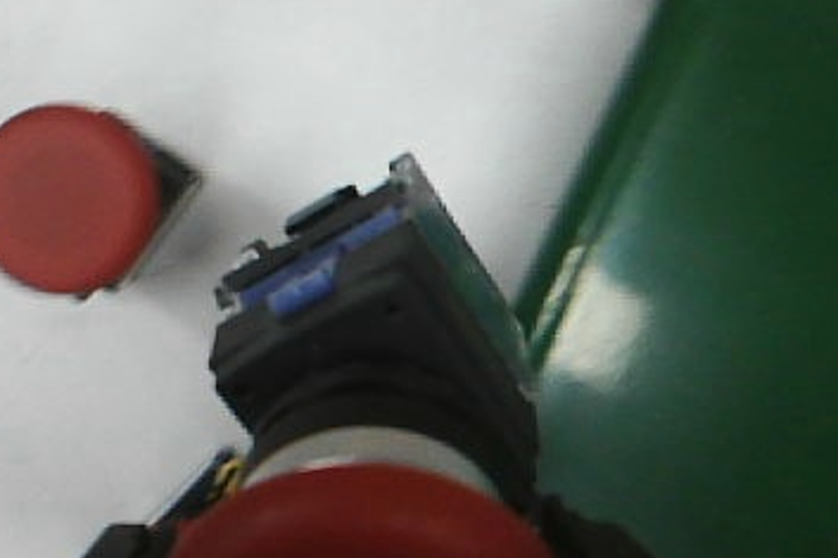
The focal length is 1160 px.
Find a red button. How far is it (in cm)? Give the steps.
Location: (62, 174)
Opposite edges: (65, 105), (65, 290)
Span in pixels = 290 - 105 = 185 px
True span ≈ 3.8 cm
Depth = focal length × true span / span in pixels = 1160 × 3.8 / 185 = 23.8 cm
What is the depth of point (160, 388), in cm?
31.8
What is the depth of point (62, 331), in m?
0.316
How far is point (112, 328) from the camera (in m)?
0.316
